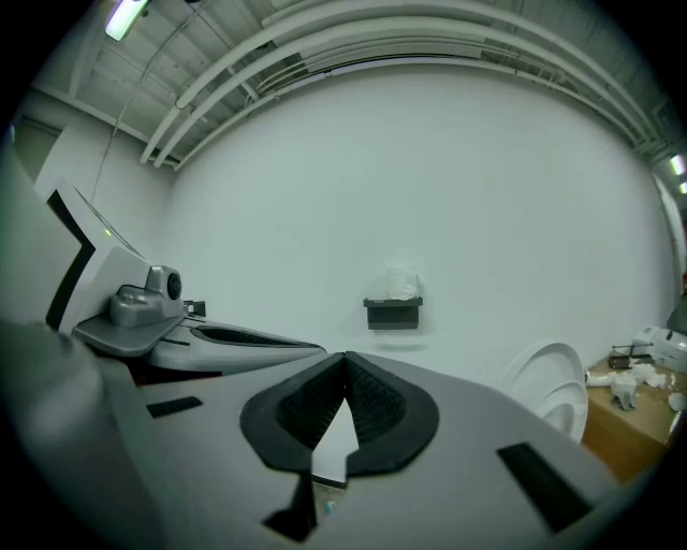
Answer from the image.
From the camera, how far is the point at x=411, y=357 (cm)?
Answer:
49.7
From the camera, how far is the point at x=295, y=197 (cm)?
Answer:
68.7
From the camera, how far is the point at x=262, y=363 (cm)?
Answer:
7.8
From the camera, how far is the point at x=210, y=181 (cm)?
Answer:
96.4
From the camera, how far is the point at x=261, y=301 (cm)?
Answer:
68.6
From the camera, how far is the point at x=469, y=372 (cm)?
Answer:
43.1
